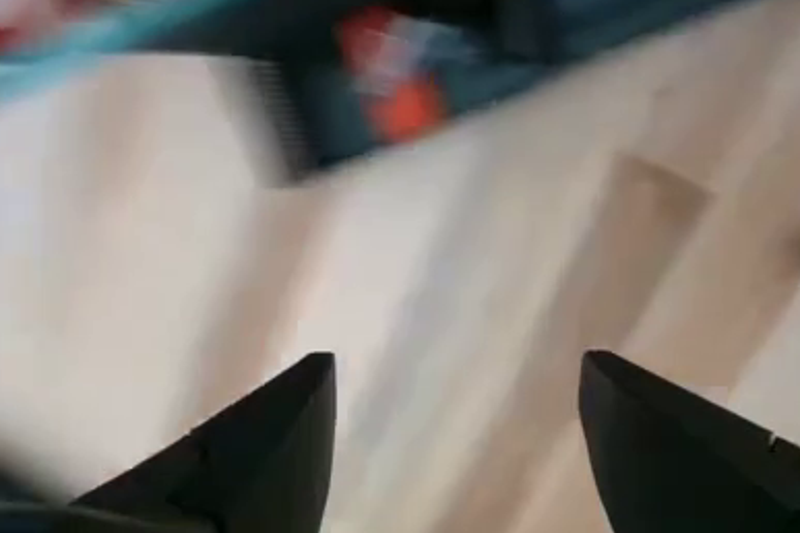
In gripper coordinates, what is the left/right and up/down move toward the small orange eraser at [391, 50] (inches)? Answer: Left by 0.6 in, up by 1.9 in.
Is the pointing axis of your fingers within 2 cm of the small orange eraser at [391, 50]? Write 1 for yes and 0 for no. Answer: 0
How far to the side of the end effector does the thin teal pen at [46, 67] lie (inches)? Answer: Left by 6.3 in.
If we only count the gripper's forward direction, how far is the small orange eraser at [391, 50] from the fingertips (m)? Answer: Approximately 0.153 m.
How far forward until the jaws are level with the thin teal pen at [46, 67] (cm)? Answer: Approximately 19.7 cm.
